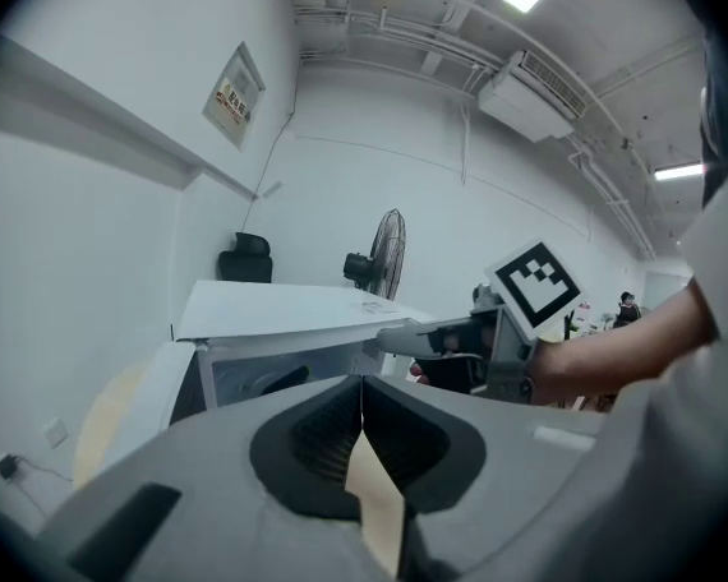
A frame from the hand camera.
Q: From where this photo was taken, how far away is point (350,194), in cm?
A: 154.1 cm
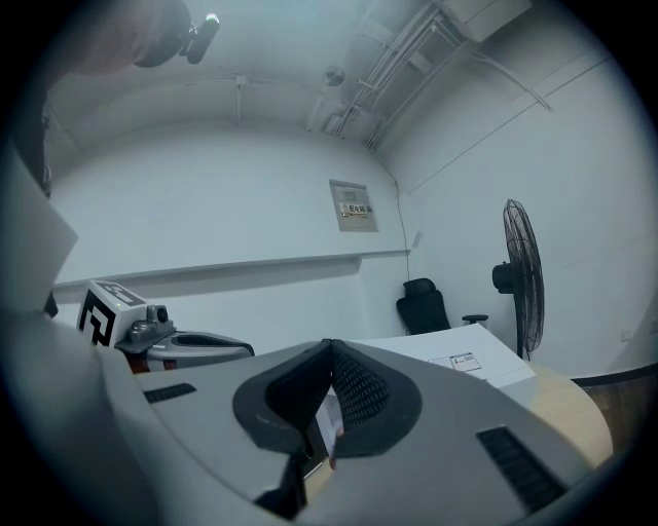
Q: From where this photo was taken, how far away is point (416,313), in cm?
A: 128.5 cm
